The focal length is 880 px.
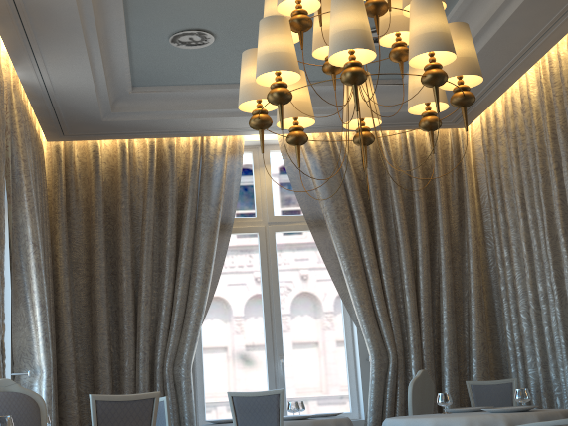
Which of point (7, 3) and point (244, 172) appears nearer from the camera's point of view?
point (7, 3)

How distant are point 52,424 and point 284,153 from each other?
4.12m

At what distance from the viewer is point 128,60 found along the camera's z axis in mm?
8360

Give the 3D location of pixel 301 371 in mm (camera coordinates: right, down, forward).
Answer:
(325, 2967, 16657)

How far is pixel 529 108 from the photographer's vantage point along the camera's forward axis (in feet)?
30.4

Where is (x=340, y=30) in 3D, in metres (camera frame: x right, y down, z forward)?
(0.30, -0.97, 4.70)

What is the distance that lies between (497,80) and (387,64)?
112cm

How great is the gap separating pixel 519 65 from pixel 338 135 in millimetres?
2475

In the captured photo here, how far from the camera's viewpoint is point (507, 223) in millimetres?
9753

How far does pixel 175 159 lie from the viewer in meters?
10.2

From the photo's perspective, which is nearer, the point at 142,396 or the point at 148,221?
the point at 142,396

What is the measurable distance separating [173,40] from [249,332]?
945cm

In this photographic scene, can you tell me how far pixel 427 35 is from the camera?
4.80 m

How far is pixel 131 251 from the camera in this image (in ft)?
32.3

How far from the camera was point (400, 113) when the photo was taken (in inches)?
392

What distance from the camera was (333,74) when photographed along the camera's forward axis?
582 centimetres

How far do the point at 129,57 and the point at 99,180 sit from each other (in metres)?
2.01

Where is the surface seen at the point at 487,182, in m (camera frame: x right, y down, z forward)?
(2.32, -0.35, 10.29)

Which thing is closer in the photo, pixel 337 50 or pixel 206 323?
pixel 337 50

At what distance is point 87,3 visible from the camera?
6788 millimetres

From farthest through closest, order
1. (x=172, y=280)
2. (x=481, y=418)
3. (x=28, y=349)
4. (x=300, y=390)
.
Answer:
(x=300, y=390), (x=172, y=280), (x=28, y=349), (x=481, y=418)

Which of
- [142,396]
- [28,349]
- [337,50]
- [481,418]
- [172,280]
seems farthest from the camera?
[172,280]

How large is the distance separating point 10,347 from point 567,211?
545 centimetres
